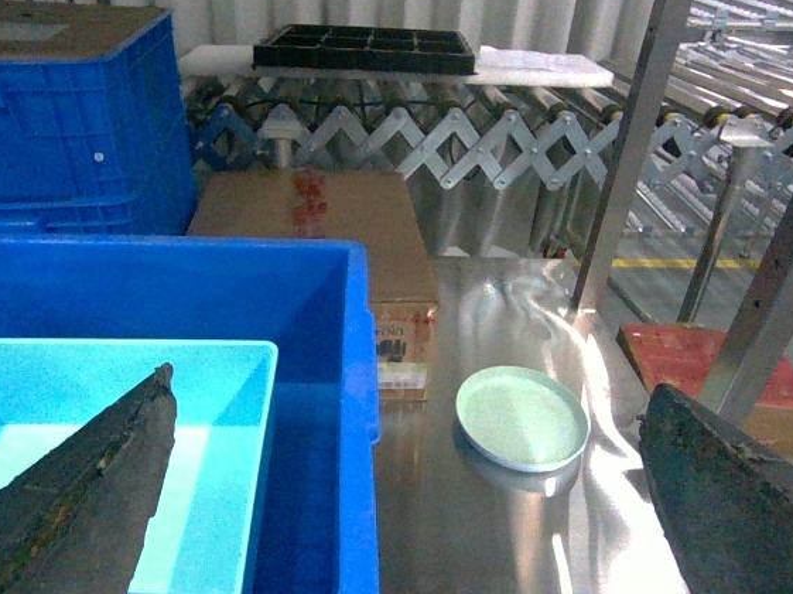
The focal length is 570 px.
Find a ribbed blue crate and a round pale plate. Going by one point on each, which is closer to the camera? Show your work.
Ribbed blue crate: pixel (51, 147), depth ~ 62.6 cm
Round pale plate: pixel (519, 416), depth ~ 81.3 cm
Compare the depths: 62.6 < 81.3
Closer to the camera: ribbed blue crate
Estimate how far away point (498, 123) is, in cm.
107.6
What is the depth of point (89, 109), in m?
0.612
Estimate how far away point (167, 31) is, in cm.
86.4
